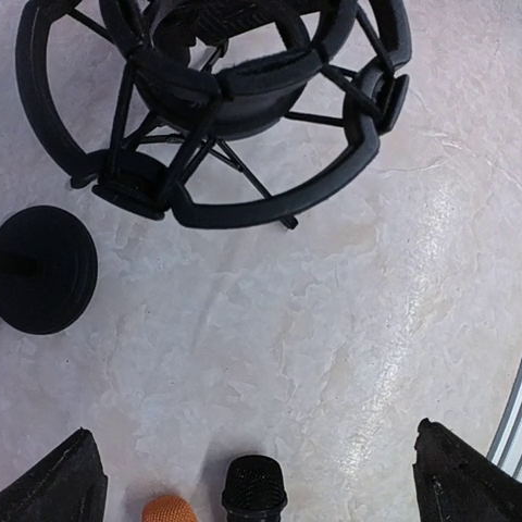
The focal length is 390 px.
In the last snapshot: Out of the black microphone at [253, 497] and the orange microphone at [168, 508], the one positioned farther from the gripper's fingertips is the orange microphone.
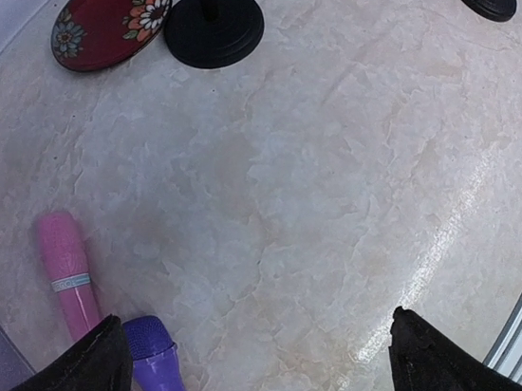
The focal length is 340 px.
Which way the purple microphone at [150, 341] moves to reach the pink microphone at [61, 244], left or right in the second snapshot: left.
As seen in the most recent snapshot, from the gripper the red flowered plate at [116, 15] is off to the left.
